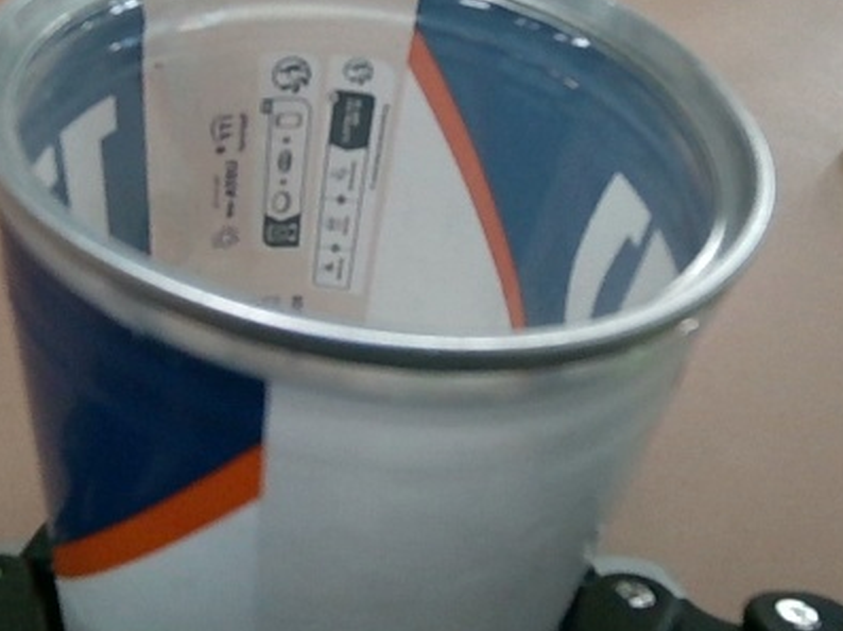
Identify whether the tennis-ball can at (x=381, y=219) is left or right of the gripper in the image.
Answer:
right
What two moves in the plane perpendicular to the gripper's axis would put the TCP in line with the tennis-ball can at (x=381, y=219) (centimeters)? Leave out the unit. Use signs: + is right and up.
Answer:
1.3, 6.1
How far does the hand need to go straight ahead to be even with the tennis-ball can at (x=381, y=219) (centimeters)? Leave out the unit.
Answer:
0.8
